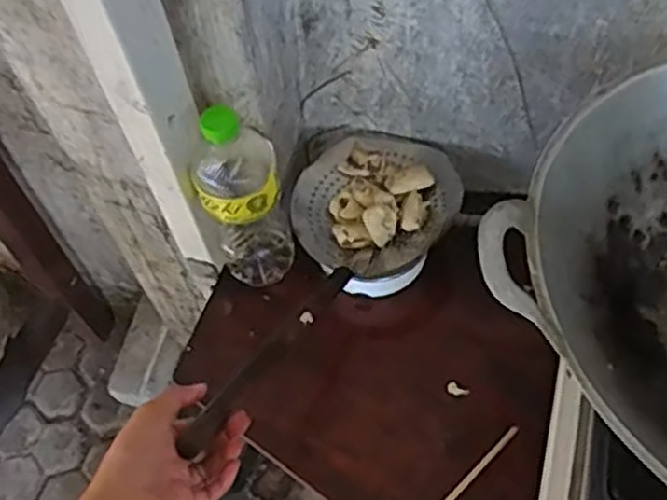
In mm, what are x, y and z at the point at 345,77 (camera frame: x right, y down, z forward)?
(13, -176, 760)

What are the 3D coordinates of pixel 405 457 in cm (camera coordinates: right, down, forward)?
(6.8, 19.6, 69.9)

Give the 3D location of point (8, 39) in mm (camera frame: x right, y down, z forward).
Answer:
(-299, -194, 696)

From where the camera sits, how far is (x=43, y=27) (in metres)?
0.668

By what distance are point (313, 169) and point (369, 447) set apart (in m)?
0.296

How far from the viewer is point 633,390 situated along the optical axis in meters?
0.465

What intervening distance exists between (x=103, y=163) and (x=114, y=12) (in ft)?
1.170

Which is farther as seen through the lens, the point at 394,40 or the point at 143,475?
the point at 394,40

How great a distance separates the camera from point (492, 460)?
2.287 ft

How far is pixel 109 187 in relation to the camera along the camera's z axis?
2.934 ft

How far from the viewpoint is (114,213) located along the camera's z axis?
3.141 feet

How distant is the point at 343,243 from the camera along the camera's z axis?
2.503ft

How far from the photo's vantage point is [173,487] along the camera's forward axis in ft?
1.740

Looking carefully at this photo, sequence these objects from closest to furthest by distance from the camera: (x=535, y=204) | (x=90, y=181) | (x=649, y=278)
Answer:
(x=535, y=204)
(x=649, y=278)
(x=90, y=181)

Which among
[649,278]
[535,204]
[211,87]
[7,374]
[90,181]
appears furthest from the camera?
[7,374]

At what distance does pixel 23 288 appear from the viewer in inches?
63.17

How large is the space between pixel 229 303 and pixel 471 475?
1.013ft

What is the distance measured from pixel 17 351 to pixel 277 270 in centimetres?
71.7

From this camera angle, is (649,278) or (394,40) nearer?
(649,278)

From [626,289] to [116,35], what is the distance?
40.2 centimetres

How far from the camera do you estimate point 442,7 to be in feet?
2.112

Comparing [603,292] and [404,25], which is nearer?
[603,292]

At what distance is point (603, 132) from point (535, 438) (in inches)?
12.49
